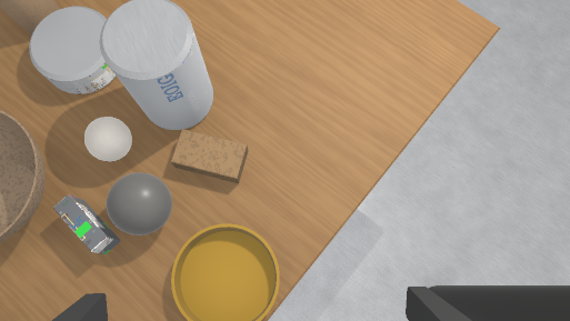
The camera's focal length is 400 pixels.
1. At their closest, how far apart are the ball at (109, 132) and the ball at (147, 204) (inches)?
1.0
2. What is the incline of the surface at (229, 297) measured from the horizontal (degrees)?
0
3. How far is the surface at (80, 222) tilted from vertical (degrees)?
90
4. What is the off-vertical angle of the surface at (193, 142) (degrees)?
90
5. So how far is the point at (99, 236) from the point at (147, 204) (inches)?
2.2
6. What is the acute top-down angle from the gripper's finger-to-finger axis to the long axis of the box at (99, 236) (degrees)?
46
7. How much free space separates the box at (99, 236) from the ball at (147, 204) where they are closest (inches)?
0.4
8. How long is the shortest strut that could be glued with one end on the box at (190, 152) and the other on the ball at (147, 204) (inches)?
0.8
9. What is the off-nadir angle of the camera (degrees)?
18
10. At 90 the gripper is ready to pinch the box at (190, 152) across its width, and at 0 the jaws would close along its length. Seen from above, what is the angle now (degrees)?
16
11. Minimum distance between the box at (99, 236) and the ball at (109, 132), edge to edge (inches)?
1.6
